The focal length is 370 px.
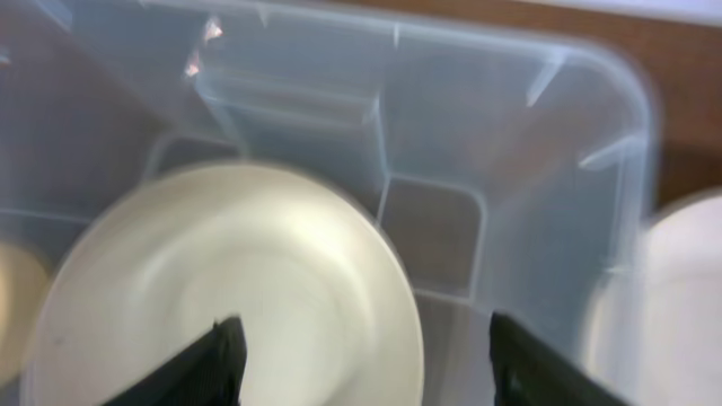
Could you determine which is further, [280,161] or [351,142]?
[280,161]

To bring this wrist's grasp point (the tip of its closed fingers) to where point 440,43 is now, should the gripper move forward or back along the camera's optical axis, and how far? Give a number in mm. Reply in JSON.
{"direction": "forward", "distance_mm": 43}

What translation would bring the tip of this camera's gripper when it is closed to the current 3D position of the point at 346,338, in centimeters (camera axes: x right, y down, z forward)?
(-0.6, 4.4, 11.5)

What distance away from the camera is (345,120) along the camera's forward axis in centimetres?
20.6

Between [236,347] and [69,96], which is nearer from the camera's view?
[236,347]

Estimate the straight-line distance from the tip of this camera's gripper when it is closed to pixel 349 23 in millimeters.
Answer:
110

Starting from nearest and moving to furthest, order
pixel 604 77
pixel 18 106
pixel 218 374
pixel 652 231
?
pixel 218 374 → pixel 604 77 → pixel 652 231 → pixel 18 106

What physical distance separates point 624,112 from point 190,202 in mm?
214

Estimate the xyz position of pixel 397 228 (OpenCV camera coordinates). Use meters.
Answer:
(0.028, 0.019, 0.254)

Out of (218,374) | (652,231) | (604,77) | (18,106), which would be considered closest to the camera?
(218,374)

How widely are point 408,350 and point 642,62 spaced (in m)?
0.274

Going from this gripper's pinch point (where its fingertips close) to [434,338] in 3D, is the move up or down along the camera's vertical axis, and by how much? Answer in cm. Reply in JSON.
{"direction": "down", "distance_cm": 5.4}

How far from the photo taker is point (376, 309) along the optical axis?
0.200 meters

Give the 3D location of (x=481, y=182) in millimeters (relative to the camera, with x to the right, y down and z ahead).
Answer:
(83, -13, 247)

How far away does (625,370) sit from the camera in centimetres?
22.7

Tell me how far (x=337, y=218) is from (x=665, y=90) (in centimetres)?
26.1

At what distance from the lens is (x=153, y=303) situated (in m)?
0.216

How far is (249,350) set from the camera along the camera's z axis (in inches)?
8.43

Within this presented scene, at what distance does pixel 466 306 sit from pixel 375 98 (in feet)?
0.484

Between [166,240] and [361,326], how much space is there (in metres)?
0.126

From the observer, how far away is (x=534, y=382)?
0.066 metres

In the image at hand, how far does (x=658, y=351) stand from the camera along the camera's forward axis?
8.97 inches

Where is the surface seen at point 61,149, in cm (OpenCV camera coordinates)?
(-19.6, -3.5, 24.0)

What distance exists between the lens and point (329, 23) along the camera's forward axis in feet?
0.453

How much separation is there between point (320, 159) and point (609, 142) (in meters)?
0.168

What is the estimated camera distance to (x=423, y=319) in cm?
23.9
